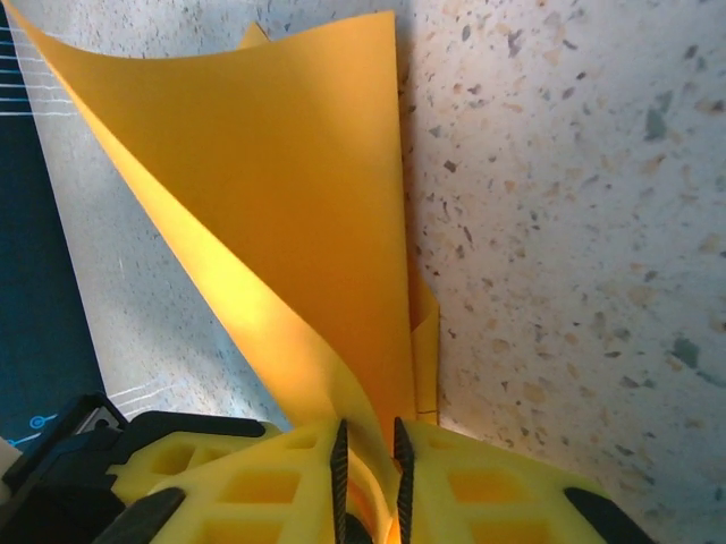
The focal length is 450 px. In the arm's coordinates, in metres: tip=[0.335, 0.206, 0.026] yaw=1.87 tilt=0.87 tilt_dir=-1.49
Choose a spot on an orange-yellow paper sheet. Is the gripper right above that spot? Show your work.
Orange-yellow paper sheet: pixel (258, 152)
Going straight down, the gripper lands at: (371, 441)
Gap right in the picture ≈ -0.021 m
Gap up in the picture ≈ 0.059 m
Picture right, in the arm's axes = (cos(yaw), sin(yaw)) = (cos(1.87), sin(1.87)) = (-0.295, 0.956)
Picture up, in the arm's axes = (-sin(yaw), cos(yaw)) = (-0.956, -0.295)
Move = gap right · picture right + gap up · picture up = -0.021 · (-0.295, 0.956) + 0.059 · (-0.956, -0.295) = (-0.050, -0.037) m
Goal = tip + move = (0.335, 0.206) + (-0.050, -0.037) = (0.285, 0.169) m
Length of the move = √((-0.050)² + (-0.037)²) = 0.062 m
Lined up (within 0.02 m)? 0.062 ≥ 0.02, so no
